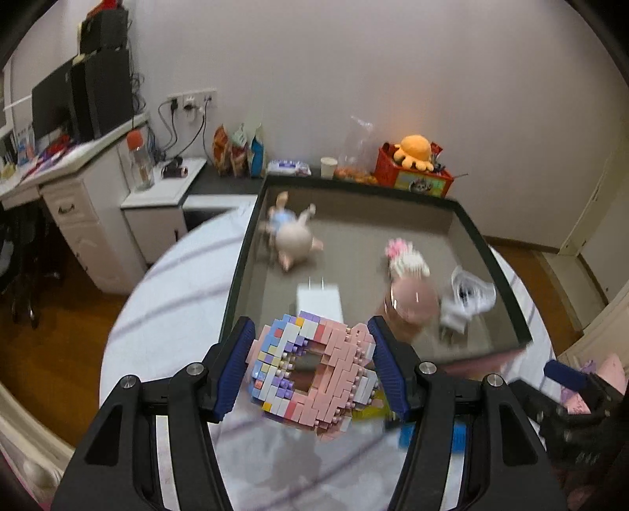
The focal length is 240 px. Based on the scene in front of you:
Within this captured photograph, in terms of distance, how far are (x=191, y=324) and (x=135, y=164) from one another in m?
0.926

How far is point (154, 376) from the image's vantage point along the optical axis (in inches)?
6.31

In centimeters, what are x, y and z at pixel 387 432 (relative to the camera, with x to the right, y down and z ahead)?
(6.5, 14.2, 15.3)

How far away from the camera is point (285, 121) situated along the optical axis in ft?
3.159

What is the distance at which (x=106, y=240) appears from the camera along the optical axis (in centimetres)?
71.1

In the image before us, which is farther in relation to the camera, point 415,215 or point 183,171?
point 183,171

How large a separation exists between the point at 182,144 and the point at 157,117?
0.204 m

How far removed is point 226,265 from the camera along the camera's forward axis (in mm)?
257

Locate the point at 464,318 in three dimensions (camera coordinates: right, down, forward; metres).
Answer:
(0.153, 0.059, 0.197)

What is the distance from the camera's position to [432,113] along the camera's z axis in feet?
2.973

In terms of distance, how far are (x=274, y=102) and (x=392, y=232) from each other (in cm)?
90.2

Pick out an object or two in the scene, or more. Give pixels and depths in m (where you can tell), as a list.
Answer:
- desk [59,189]
- pink box [354,242]: 0.300 m

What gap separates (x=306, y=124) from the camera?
0.978 meters

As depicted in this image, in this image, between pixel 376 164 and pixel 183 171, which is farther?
pixel 376 164

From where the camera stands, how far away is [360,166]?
1.043 meters

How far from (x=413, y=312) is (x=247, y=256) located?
0.152 m

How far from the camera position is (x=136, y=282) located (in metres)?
0.945

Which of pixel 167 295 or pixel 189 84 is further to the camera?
pixel 189 84
